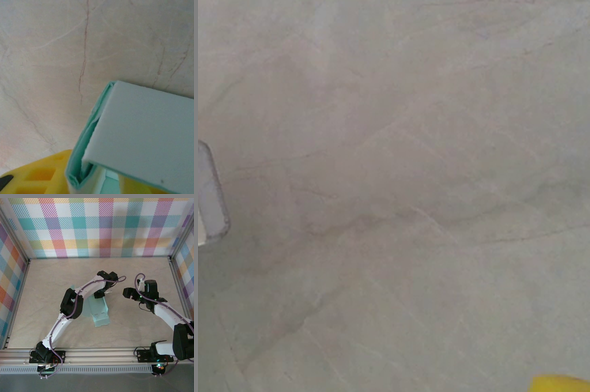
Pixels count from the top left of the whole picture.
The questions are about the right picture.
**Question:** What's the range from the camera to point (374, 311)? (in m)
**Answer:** 0.221

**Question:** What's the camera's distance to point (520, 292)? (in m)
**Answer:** 0.201

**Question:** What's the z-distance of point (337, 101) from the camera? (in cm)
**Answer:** 26.1

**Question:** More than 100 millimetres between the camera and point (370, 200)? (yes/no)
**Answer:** Yes

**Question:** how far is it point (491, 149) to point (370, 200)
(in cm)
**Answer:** 5.5

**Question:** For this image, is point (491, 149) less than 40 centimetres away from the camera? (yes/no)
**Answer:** Yes

